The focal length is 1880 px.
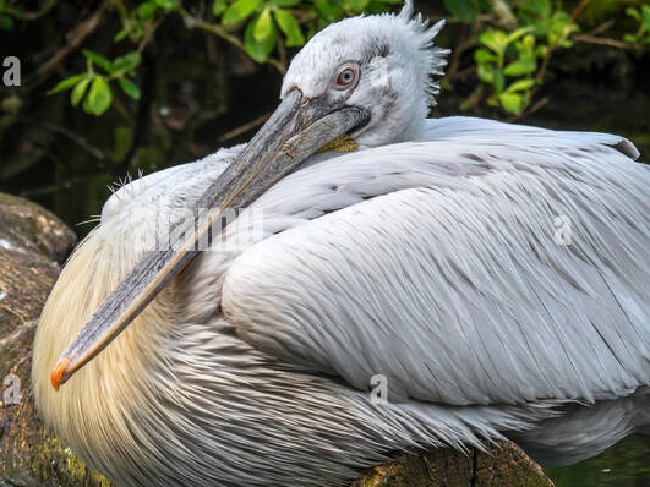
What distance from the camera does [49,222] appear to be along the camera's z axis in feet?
20.7

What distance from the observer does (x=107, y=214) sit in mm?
4369

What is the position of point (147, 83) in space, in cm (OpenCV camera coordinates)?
(-99, -89, 1045)

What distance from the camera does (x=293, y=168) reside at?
4.37 meters

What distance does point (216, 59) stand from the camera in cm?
1101

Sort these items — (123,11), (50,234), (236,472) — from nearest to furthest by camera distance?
1. (236,472)
2. (50,234)
3. (123,11)

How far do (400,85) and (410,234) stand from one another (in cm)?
55

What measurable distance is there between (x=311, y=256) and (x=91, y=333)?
19.6 inches

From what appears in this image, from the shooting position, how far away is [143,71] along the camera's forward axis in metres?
10.7

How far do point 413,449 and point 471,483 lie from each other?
150 millimetres

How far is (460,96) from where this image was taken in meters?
9.76

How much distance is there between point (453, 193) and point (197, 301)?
0.63m

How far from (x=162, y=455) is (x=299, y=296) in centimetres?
49

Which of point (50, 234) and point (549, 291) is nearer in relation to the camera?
point (549, 291)

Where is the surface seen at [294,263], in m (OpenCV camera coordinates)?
(-0.06, 0.04, 3.90)

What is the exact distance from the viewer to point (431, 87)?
4597 mm

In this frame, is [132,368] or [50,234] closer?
[132,368]

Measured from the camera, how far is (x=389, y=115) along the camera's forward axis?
451cm

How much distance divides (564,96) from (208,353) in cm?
639

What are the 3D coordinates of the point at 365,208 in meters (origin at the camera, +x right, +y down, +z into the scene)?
(0.09, -0.08, 4.07)

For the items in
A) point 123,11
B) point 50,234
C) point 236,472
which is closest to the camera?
point 236,472

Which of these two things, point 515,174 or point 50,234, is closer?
point 515,174

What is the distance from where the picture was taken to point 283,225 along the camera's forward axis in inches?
160
